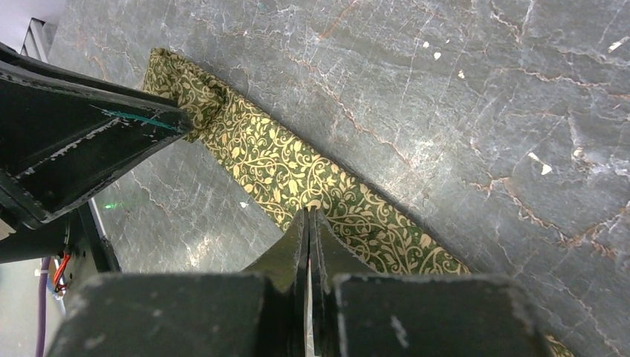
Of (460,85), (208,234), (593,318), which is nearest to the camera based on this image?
(593,318)

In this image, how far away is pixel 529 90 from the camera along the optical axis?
11.5cm

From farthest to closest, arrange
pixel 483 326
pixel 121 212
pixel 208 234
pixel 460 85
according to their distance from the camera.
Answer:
1. pixel 121 212
2. pixel 208 234
3. pixel 460 85
4. pixel 483 326

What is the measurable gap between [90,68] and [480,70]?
1.218 ft

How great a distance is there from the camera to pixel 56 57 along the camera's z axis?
390mm

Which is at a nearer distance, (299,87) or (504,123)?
(504,123)

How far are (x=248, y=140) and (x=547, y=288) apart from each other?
0.150 meters

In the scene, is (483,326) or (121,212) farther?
(121,212)

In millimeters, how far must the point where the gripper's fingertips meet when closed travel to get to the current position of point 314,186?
15

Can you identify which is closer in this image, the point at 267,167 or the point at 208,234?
the point at 267,167

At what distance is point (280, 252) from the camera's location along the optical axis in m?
0.092

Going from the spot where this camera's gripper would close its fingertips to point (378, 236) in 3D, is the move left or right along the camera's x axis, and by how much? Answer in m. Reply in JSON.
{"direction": "right", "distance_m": 0.029}

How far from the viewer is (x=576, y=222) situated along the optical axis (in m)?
0.107

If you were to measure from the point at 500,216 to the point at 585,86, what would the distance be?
0.168ft

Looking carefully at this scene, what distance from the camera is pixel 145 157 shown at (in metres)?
0.177

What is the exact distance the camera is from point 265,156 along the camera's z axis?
0.568 ft

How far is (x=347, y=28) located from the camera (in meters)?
0.159

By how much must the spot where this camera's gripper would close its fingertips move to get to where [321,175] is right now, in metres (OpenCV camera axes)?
(0.005, -0.019, 0.004)

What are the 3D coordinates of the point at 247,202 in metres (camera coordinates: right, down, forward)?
(-0.040, 0.014, 0.196)

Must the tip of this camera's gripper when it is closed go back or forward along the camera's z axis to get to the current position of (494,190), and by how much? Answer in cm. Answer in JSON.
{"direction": "back", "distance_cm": 2.9}

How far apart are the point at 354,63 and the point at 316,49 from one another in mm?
25

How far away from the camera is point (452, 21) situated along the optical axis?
131 mm

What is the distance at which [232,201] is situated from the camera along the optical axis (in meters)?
0.203

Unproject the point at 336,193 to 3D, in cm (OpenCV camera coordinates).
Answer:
(1.1, 0.6, 14.9)

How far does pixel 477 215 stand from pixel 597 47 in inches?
2.65

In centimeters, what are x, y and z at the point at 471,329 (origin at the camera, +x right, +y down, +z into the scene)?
(1.5, 1.4, 3.0)

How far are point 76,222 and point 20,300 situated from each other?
9.81 inches
